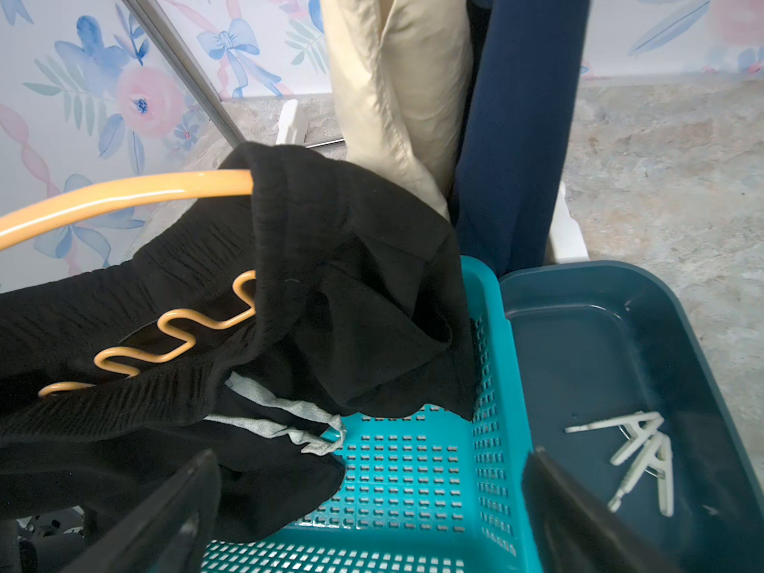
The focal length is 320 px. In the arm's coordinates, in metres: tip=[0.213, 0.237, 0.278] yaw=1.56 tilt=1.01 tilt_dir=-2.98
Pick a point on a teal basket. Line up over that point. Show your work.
Teal basket: pixel (425, 510)
Where the gripper would land: (448, 480)
Error right in the image ≈ -0.025 m
Error up in the image ≈ -0.023 m
Image right, in the arm's axes = (cos(yaw), sin(yaw)) = (cos(1.56), sin(1.56)) = (0.011, 1.000)
Image up, in the arm's axes = (-sin(yaw), cos(yaw)) = (-1.000, 0.011)
Move = error right · image right + error up · image up = -0.025 · (0.011, 1.000) + (-0.023) · (-1.000, 0.011) = (0.023, -0.025) m
New position = tip + move = (0.213, 0.237) + (0.023, -0.025) = (0.236, 0.212) m
Length of the move = √(0.023² + (-0.025)²) = 0.034 m
Lined up already (within 0.02 m)? 0.034 ≥ 0.02, so no
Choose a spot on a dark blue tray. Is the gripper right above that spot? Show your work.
Dark blue tray: pixel (610, 353)
Where the gripper would land: (448, 480)
Error right in the image ≈ 0.174 m
Error up in the image ≈ 0.108 m
Image right, in the arm's axes = (cos(yaw), sin(yaw)) = (cos(1.56), sin(1.56)) = (0.011, 1.000)
Image up, in the arm's axes = (-sin(yaw), cos(yaw)) = (-1.000, 0.011)
Move = error right · image right + error up · image up = 0.174 · (0.011, 1.000) + 0.108 · (-1.000, 0.011) = (-0.106, 0.175) m
New position = tip + move = (0.213, 0.237) + (-0.106, 0.175) = (0.107, 0.412) m
Length of the move = √((-0.106)² + 0.175²) = 0.205 m
Lined up (within 0.02 m)? 0.205 ≥ 0.02, so no
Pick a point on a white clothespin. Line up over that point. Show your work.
White clothespin: pixel (654, 458)
Where the gripper would land: (448, 480)
Error right in the image ≈ 0.179 m
Error up in the image ≈ 0.017 m
Image right, in the arm's axes = (cos(yaw), sin(yaw)) = (cos(1.56), sin(1.56)) = (0.011, 1.000)
Image up, in the arm's axes = (-sin(yaw), cos(yaw)) = (-1.000, 0.011)
Move = error right · image right + error up · image up = 0.179 · (0.011, 1.000) + 0.017 · (-1.000, 0.011) = (-0.015, 0.179) m
New position = tip + move = (0.213, 0.237) + (-0.015, 0.179) = (0.198, 0.416) m
Length of the move = √((-0.015)² + 0.179²) = 0.180 m
Lined up already (within 0.02 m)? 0.180 ≥ 0.02, so no
